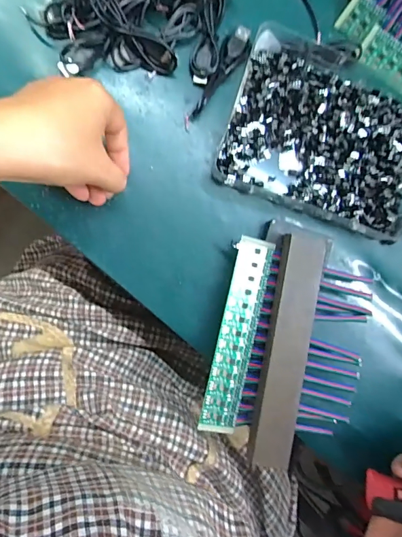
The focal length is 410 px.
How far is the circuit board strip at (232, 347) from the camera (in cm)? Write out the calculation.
Edges: (257, 238), (215, 433)
Actual size ≈ 16.8 cm
Size in pixels = sqrt((257 - 215)^2 + (433 - 238)^2) = 199 px
Depth = focal length * actual size / size in pixels = 410 * 16.8 / 199 = 34.6 cm
